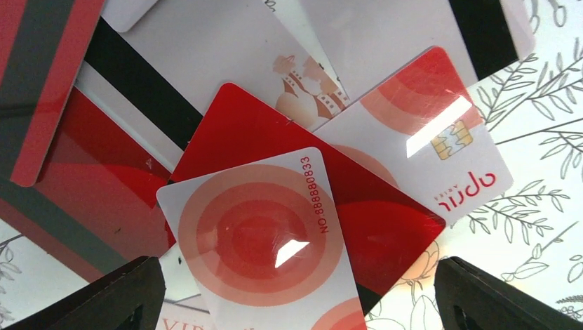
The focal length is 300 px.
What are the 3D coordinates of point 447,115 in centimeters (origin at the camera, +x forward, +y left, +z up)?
(9.2, -4.8, 1.5)

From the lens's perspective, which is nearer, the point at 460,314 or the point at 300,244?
the point at 460,314

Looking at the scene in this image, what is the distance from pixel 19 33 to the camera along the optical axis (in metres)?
0.085

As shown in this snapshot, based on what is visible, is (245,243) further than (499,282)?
Yes

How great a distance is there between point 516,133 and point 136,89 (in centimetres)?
11.8

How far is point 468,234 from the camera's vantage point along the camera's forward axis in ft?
0.343

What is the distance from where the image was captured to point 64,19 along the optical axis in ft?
0.273

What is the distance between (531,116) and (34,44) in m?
0.148

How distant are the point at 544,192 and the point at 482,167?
24 millimetres

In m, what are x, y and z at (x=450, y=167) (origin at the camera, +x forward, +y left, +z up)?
(0.097, -0.051, -0.001)

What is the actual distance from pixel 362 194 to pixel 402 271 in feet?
0.112

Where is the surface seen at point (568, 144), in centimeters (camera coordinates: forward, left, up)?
(9.5, -8.8, 0.6)

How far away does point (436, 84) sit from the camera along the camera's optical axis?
0.293 ft

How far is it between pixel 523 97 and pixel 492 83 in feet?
0.036

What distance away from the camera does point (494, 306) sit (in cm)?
6.6

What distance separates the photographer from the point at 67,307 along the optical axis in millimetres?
62

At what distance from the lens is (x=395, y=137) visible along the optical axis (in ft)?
0.309

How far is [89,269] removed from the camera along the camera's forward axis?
10.8cm

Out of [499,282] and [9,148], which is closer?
[499,282]

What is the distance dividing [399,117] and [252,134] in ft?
0.149

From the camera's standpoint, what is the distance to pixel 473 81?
8.9 cm
